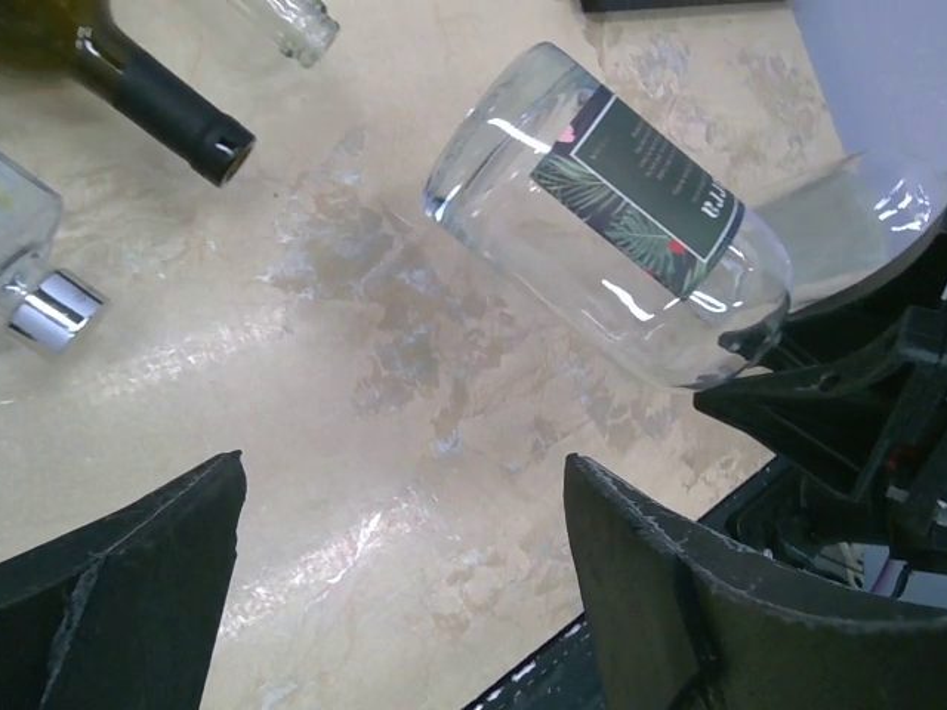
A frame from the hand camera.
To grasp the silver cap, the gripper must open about 3 centimetres.
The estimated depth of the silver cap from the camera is 24 centimetres.
